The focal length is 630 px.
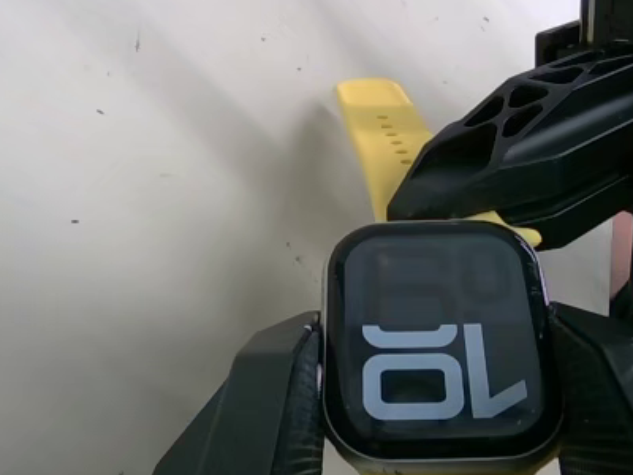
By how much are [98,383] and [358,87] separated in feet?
0.405

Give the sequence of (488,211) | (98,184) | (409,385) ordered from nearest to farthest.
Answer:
(409,385) < (488,211) < (98,184)

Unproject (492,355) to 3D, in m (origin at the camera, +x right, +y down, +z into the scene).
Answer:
(0.025, 0.017, 0.086)

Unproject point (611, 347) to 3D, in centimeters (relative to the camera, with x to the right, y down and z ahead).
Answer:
(3.6, 1.3, 7.3)

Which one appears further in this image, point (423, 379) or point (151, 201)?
point (151, 201)

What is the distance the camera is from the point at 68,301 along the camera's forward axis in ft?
0.426

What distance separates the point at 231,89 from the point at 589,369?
138 mm

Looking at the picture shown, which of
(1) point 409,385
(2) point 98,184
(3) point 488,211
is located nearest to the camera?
(1) point 409,385

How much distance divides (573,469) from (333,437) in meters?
0.033

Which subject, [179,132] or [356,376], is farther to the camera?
[179,132]

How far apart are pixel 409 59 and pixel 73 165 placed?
15.0 centimetres

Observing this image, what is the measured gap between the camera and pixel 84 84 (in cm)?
15.7

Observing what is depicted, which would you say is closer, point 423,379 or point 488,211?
point 423,379

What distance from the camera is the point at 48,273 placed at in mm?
130

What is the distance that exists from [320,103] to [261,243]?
0.202ft

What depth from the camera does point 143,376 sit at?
0.429ft

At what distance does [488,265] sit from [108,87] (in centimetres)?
10.8

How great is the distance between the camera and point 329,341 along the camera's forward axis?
0.300 ft

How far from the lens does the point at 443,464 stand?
0.266 ft

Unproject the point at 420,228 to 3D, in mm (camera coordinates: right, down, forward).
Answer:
(17, -1, 103)

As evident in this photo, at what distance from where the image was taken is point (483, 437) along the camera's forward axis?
0.081 m

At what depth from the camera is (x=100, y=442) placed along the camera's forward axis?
12.1cm

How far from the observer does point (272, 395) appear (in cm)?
7.3
